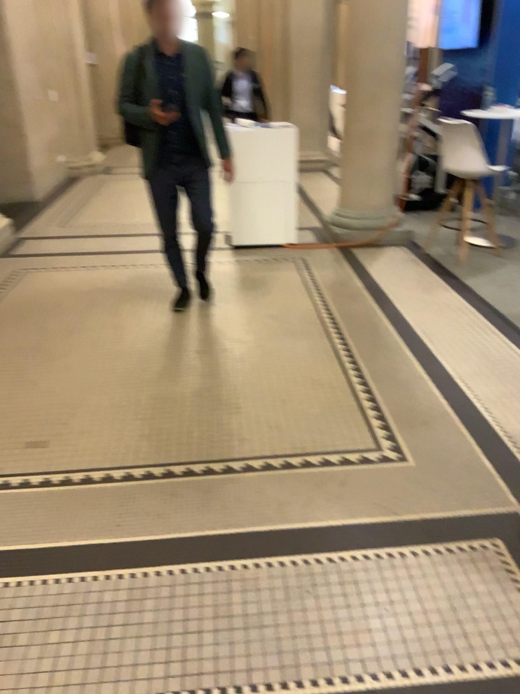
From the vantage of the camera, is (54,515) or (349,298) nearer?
(54,515)

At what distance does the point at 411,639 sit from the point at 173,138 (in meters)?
2.96

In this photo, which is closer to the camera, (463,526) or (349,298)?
(463,526)

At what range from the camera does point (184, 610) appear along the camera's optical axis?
174 cm

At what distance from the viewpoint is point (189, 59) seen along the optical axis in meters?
3.45

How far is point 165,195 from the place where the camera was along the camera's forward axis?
12.2ft

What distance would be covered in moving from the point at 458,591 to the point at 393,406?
3.49ft

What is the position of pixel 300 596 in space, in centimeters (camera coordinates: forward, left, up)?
(178, -12, -77)

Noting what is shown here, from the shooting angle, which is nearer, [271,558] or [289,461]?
[271,558]

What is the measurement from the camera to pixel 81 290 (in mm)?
4328

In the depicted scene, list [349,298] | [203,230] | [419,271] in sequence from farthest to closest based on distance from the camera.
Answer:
[419,271] → [349,298] → [203,230]

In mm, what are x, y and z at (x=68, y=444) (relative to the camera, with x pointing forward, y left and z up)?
(2518, 840, -432)

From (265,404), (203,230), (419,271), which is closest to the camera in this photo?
(265,404)

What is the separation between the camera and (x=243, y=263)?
15.9ft

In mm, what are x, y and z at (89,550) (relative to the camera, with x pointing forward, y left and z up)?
(1955, 579, -692)

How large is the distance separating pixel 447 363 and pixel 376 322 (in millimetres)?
640

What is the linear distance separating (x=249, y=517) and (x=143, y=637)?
558mm

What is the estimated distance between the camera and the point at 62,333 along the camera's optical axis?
362 centimetres

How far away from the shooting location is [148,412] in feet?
9.02

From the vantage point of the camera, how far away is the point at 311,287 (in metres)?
4.28

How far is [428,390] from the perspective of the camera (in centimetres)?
288

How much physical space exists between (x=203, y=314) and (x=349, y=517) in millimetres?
2056

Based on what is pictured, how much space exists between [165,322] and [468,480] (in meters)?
2.16
